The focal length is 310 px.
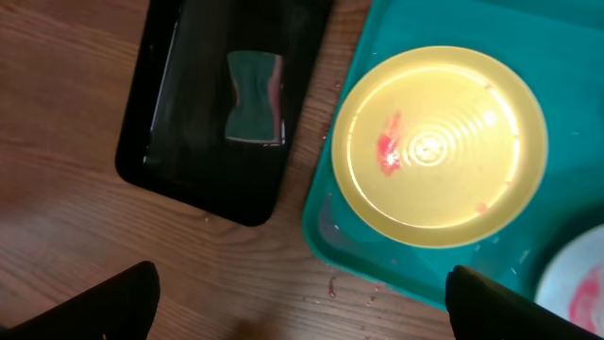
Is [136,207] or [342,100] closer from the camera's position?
[342,100]

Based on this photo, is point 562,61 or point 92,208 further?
point 92,208

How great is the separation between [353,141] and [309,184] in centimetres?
6.6

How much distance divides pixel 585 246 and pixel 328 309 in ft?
0.803

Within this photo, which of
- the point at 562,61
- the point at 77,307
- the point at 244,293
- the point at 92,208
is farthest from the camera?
the point at 92,208

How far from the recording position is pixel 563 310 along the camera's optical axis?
0.275 m

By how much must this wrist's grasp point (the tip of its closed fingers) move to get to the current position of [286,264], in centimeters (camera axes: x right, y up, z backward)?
(-1.8, -7.1, -24.5)

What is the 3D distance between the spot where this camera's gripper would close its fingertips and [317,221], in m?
0.235

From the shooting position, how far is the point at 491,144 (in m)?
0.287

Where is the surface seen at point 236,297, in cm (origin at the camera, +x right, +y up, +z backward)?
(-7.8, -14.6, -35.4)

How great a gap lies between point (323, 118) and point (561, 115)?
0.723 ft

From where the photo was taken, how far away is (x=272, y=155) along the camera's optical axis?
33.3 cm

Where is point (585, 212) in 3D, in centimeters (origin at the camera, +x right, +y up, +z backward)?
(25.8, -3.9, -27.8)

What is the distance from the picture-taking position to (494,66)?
0.269 metres

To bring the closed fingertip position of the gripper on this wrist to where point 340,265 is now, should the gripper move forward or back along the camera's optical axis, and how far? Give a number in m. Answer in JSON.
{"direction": "forward", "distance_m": 0.221}

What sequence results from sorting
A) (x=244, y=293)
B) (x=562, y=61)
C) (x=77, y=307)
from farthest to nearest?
(x=244, y=293)
(x=562, y=61)
(x=77, y=307)

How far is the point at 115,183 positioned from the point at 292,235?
23.1cm

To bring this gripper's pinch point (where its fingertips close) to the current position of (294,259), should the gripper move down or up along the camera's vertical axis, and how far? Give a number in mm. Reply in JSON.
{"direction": "down", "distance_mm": 64}

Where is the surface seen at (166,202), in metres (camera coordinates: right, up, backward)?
(-0.164, -0.038, -0.366)

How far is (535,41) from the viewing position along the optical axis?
11.00 inches

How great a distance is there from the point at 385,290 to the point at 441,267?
61 mm

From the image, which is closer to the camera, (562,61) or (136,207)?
(562,61)

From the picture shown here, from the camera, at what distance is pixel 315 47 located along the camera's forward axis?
12.55 inches

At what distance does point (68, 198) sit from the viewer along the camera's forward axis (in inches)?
15.51

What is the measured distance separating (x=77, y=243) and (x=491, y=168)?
1.617ft

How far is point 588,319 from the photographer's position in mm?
274

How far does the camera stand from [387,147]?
0.307 m
